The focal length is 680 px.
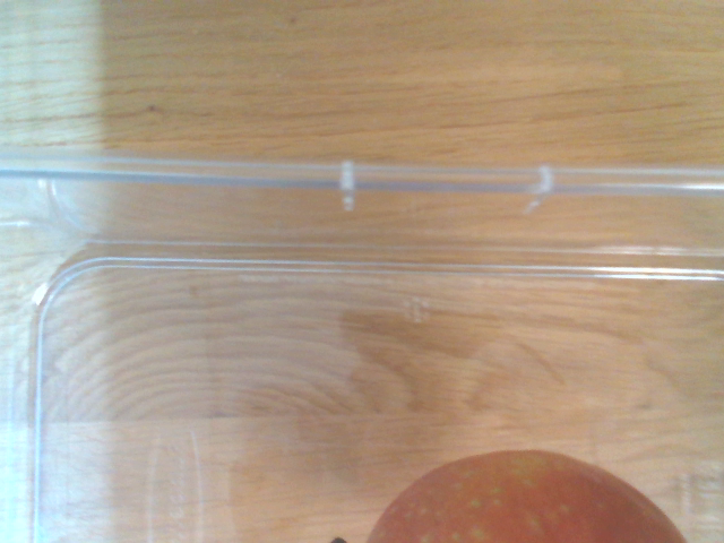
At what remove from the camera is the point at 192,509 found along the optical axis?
0.21 m

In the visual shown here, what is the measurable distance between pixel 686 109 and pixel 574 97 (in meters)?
0.04

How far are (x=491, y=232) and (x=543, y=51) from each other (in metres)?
0.06

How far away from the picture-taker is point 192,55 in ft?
0.70

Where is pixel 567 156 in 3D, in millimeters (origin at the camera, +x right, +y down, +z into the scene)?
(65, -35, 222)

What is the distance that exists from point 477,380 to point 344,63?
0.11 meters

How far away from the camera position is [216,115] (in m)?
0.21

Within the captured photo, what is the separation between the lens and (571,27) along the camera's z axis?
0.728 ft

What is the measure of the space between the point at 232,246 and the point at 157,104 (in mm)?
49

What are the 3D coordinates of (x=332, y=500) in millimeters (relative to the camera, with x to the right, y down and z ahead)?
(-10, 73, 213)

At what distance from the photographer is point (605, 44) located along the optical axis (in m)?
0.22

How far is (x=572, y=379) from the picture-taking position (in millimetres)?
220

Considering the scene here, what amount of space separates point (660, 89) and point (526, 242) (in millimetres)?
66

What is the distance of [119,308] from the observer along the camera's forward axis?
21.2cm

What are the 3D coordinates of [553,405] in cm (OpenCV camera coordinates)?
(6.0, 4.5, 21.9)

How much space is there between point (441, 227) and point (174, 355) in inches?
3.64

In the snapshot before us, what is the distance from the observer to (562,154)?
221 mm

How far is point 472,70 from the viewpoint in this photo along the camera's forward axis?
220 mm
